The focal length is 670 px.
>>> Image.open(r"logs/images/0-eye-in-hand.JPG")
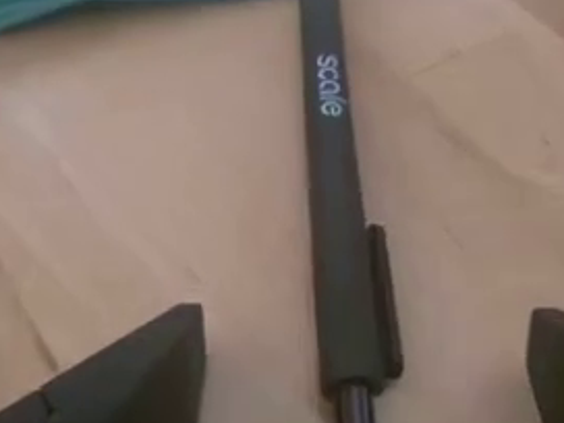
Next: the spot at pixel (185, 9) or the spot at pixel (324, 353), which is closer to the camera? the spot at pixel (324, 353)
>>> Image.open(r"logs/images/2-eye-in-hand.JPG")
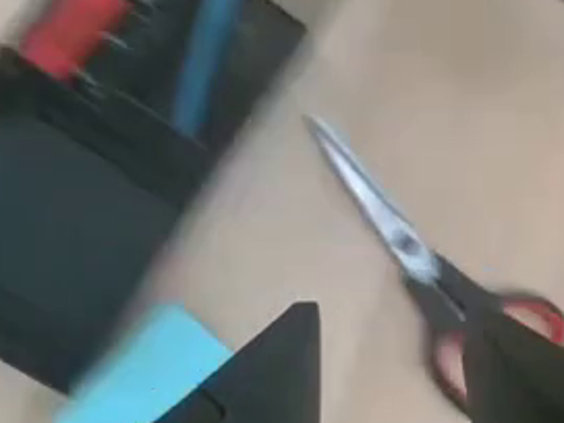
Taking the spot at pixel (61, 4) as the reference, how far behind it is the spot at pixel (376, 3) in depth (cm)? 7.7cm
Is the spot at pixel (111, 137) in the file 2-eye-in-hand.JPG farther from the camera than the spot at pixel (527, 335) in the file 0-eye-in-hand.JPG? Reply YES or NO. YES
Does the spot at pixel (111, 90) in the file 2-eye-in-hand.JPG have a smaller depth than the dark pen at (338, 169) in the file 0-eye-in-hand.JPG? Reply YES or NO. NO
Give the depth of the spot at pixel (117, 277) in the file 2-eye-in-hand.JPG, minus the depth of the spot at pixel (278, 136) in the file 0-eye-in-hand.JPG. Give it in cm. 18.0cm
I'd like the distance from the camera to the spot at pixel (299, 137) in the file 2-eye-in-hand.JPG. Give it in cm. 34.6cm
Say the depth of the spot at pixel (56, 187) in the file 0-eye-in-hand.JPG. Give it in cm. 12.4cm
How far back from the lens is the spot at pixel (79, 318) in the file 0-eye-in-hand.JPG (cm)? 10.8cm
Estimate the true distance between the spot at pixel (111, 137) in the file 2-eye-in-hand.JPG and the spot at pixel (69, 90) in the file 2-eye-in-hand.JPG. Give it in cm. 3.0cm
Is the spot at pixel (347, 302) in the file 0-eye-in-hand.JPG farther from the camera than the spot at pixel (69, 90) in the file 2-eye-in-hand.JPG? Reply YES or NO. NO
